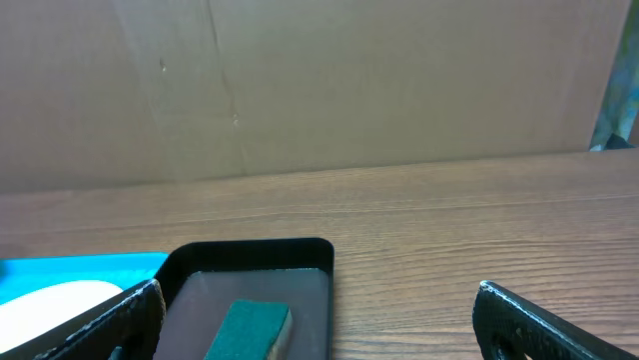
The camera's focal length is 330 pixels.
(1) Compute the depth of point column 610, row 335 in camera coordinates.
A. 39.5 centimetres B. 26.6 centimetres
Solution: B.
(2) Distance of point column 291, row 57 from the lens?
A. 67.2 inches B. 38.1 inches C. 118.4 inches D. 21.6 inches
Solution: D.
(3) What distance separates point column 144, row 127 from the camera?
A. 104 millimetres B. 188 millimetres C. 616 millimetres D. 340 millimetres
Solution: C.
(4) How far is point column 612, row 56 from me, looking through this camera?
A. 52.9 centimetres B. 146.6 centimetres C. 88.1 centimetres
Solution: A.
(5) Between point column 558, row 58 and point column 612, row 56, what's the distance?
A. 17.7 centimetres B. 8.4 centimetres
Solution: B.
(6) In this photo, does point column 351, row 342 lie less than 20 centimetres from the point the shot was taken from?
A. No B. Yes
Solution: A.
